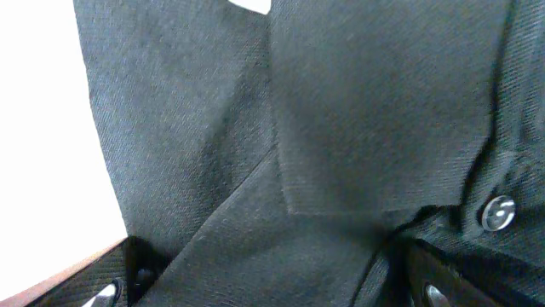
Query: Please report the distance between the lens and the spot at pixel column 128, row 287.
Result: About 3.5 in.
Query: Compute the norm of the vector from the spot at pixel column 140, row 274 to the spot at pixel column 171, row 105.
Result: About 2.4 in.
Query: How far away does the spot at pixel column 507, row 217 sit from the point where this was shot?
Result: About 3.8 in.
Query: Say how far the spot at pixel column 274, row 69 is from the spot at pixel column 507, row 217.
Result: About 3.8 in.
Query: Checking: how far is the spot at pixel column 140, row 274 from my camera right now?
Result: About 3.9 in.
